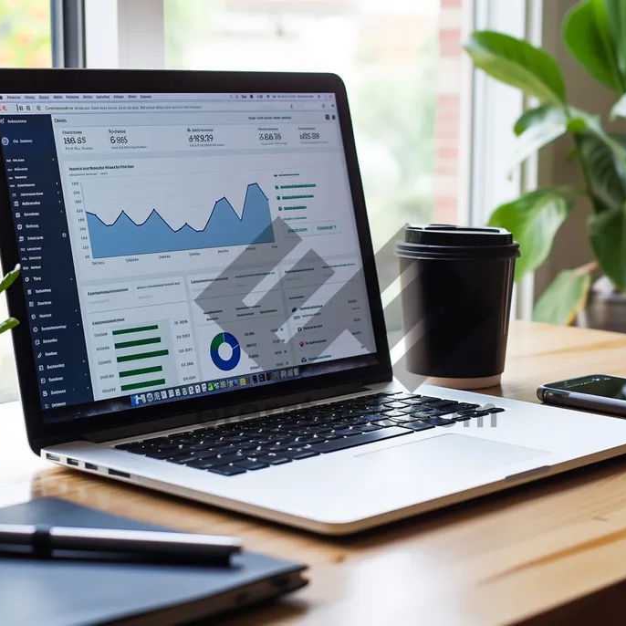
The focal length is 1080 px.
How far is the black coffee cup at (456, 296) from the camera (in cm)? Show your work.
Opposite edges: (454, 225), (454, 388)
Real size ≈ 16.5 cm
Size in the image = 388 - 225 = 163 px
Depth = focal length × real size / size in the image = 1080 × 16.5 / 163 = 109.3 cm
